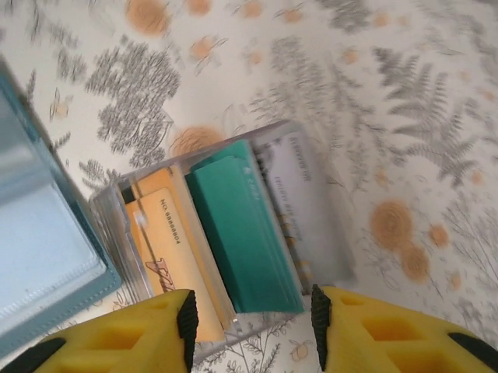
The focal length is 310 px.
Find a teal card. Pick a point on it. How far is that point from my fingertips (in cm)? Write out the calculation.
Where the fingertips would meet: at (255, 301), depth ≈ 9.3 cm
Teal card: at (241, 227), depth ≈ 16.3 cm
Ahead = object depth - fingertip depth = 16.3 - 9.3 = 7.0 cm
Right of the fingertips ≈ -0.6 cm
Down from the fingertips ≈ -1.4 cm
Total distance = sqrt(ahead^2 + right^2 + down^2) = sqrt(7.0^2 + (-0.6)^2 + (-1.4)^2) = 7.2 cm
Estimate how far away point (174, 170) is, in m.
0.15
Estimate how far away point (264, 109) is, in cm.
23.4
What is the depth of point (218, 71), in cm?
22.5
